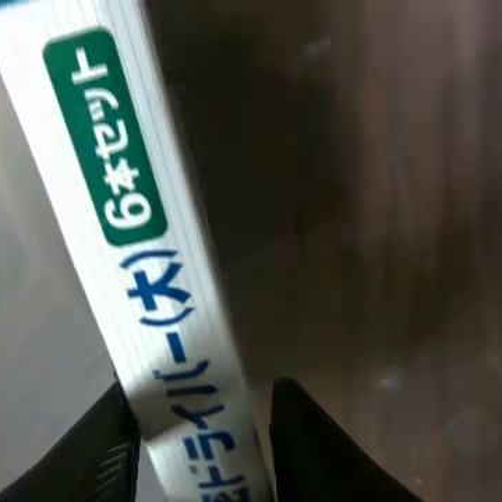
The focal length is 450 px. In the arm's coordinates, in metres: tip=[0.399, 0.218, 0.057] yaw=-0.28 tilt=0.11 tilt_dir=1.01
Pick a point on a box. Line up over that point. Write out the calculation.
Box: at (127, 209)
Going straight down, the gripper lands at: (202, 415)
Gap right in the picture ≈ -0.012 m
Gap up in the picture ≈ 0.046 m
Picture right, in the arm's axes = (cos(yaw), sin(yaw)) = (cos(-0.28), sin(-0.28)) = (0.961, -0.276)
Picture up, in the arm's axes = (-sin(yaw), cos(yaw)) = (0.276, 0.961)
Move = gap right × picture right + gap up × picture up = -0.012 × (0.961, -0.276) + 0.046 × (0.276, 0.961) = (0.001, 0.048) m
Target = tip + move = (0.399, 0.218) + (0.001, 0.048) = (0.400, 0.266) m
Distance to move = √(0.001² + 0.048²) = 0.048 m
Lined up before the move (within 0.02 m)? 0.048 ≥ 0.02, so no
